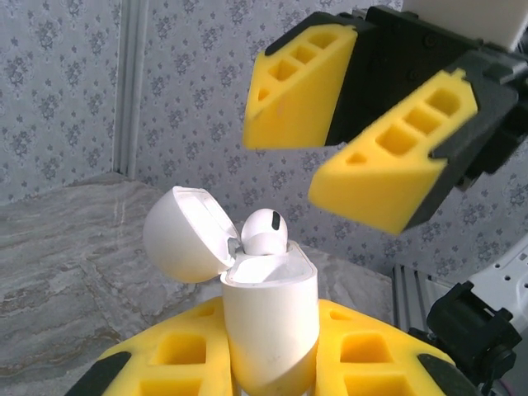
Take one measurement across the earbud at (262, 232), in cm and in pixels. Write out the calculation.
True span ≈ 1.2 cm
Edge pixels: (242, 232), (287, 232)
Span in pixels = 287 - 242 = 45 px
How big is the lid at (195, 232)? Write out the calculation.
True span ≈ 2.1 cm
Edge pixels: (160, 268), (220, 208)
Span in pixels = √((220 - 160)² + (268 - 208)²) = 85 px
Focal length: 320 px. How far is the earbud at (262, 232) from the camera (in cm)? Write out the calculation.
Distance from the camera = focal length × true span / span in pixels = 320 × 1.2 / 45 = 8.5 cm
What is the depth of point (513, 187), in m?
0.60
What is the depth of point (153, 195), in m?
0.74
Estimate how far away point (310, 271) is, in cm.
6.5
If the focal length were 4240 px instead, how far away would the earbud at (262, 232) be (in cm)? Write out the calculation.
Distance from the camera = focal length × true span / span in pixels = 4240 × 1.2 / 45 = 113.1 cm
